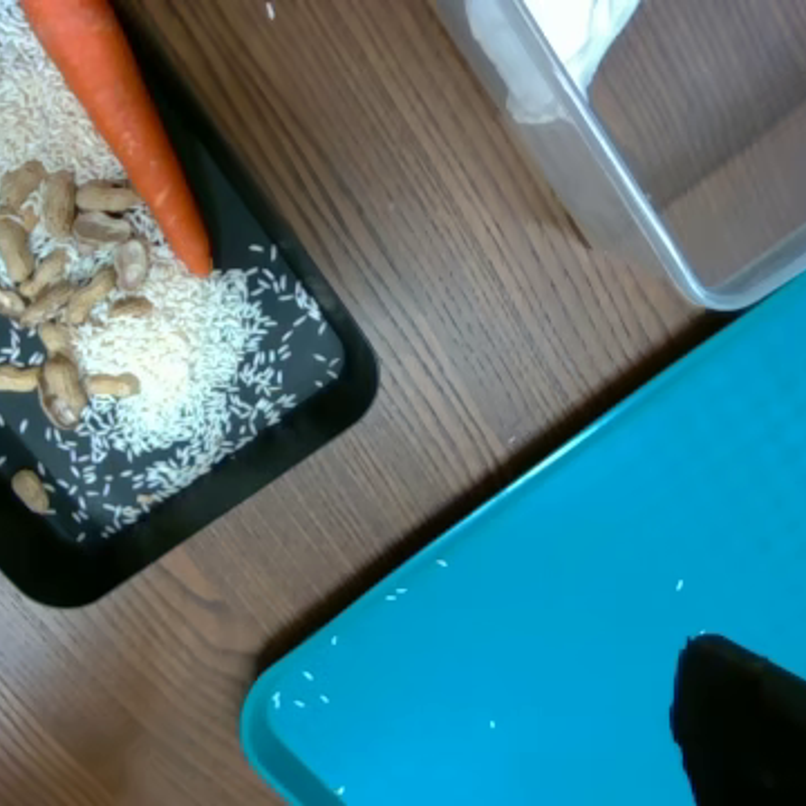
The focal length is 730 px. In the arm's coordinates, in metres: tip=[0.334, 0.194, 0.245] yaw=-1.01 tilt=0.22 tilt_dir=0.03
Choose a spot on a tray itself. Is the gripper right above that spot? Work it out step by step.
Tray itself: pixel (789, 507)
Where the gripper would land: (267, 336)
Offset right in the picture ≈ 0.277 m
Offset up in the picture ≈ -0.095 m
Picture right, in the arm's axes = (cos(yaw), sin(yaw)) = (cos(-1.01), sin(-1.01)) = (0.532, -0.847)
Picture up, in the arm's axes = (-sin(yaw), cos(yaw)) = (0.847, 0.532)
Move = offset right * picture right + offset up * picture up = 0.277 * (0.532, -0.847) + (-0.095) * (0.847, 0.532) = (0.067, -0.285) m
Goal = tip + move = (0.334, 0.194) + (0.067, -0.285) = (0.401, -0.091) m
Length of the move = sqrt(0.067^2 + (-0.285)^2) = 0.293 m
Lined up (within 0.02 m)? 0.293 >= 0.02, so no
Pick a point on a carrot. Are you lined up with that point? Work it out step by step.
Carrot: pixel (122, 97)
Where the gripper would land: (267, 336)
Offset right in the picture ≈ -0.055 m
Offset up in the picture ≈ 0.098 m
Picture right, in the arm's axes = (cos(yaw), sin(yaw)) = (cos(-1.01), sin(-1.01)) = (0.532, -0.847)
Picture up, in the arm's axes = (-sin(yaw), cos(yaw)) = (0.847, 0.532)
Move = offset right * picture right + offset up * picture up = -0.055 * (0.532, -0.847) + 0.098 * (0.847, 0.532) = (0.054, 0.099) m
Goal = tip + move = (0.334, 0.194) + (0.054, 0.099) = (0.388, 0.293) m
Length of the move = sqrt(0.054^2 + 0.099^2) = 0.113 m
Lined up (within 0.02 m)? 0.113 >= 0.02, so no
